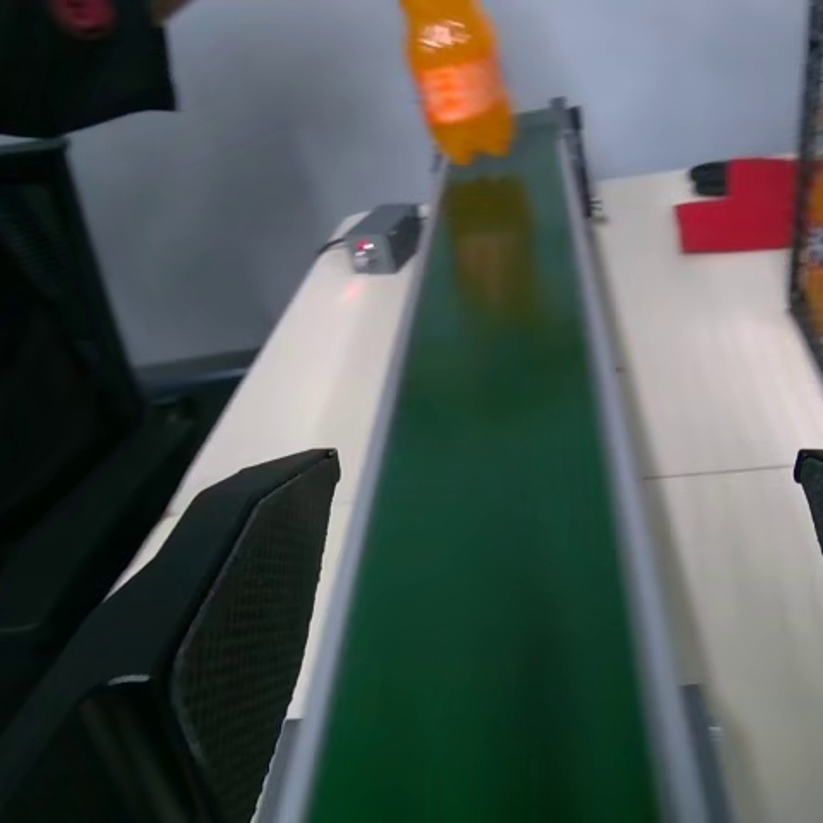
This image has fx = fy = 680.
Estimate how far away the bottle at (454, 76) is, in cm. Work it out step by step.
True size ≈ 6.1 cm
Opposite edges: (416, 86), (499, 66)
Size in the image = √((499 - 416)² + (86 - 66)²) = 85 px
Distance = focal length × true size / size in the image = 680 × 6.1 / 85 = 48.8 cm
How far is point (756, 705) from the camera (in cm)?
22.2
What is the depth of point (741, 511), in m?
0.291
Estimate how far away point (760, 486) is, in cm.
30.1
